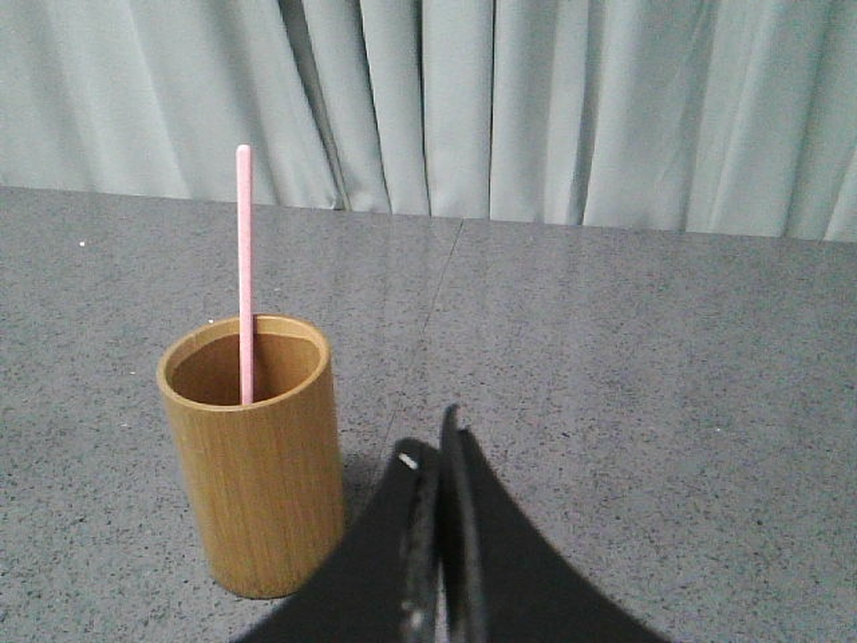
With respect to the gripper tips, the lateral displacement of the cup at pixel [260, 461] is 3 inches left.
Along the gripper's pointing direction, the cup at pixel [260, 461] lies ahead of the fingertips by 6 inches.
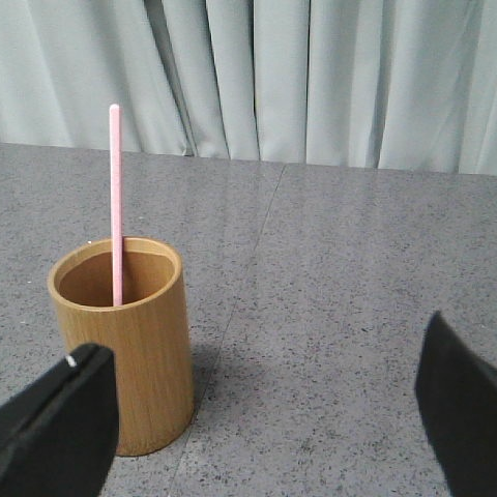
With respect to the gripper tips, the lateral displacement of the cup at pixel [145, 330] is 3 inches left.
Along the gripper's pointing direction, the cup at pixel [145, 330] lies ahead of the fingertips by 7 inches.
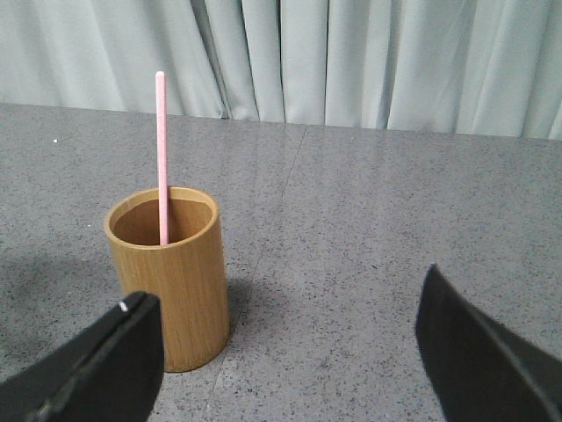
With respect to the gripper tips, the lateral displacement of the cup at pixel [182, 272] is 3 inches left.
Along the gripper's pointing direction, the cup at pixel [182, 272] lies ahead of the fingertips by 7 inches.
